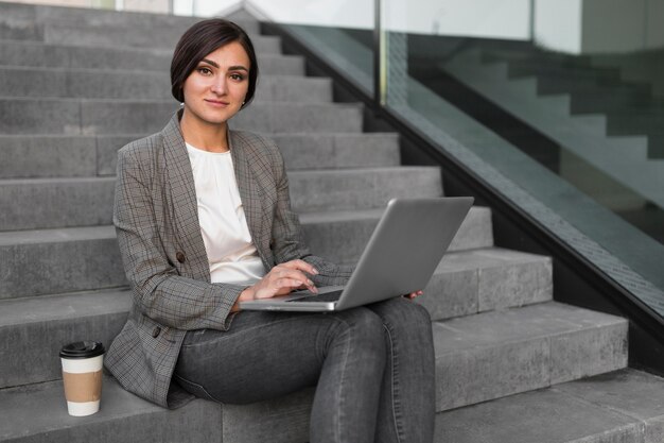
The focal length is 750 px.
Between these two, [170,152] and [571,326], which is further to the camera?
[571,326]

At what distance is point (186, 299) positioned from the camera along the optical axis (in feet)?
5.60

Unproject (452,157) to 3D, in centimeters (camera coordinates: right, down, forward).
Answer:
(55, -29, 342)

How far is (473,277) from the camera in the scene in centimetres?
271

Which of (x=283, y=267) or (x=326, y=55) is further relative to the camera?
(x=326, y=55)

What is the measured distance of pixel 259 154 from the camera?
2082 millimetres

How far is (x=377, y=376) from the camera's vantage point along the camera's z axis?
1585 mm

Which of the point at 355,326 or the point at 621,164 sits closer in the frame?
the point at 355,326

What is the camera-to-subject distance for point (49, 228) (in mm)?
2555

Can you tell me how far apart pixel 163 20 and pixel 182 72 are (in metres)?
3.05

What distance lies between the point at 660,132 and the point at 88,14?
332cm

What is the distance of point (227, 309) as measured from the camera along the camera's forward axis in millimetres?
1688

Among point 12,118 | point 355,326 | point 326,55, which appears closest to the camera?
point 355,326

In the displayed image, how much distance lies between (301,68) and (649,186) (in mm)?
2408

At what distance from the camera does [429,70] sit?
3580mm

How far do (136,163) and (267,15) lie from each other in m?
3.51

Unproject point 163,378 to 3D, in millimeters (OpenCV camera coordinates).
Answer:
(-393, 367, 1747)

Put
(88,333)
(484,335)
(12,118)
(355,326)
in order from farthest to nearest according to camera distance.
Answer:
(12,118)
(484,335)
(88,333)
(355,326)

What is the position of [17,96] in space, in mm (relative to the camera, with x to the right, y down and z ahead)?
(-1403, -558, 3332)

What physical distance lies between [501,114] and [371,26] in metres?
1.02

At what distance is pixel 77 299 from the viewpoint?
2.25 metres

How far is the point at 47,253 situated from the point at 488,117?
6.35 ft

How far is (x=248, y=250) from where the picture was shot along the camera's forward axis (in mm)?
2018
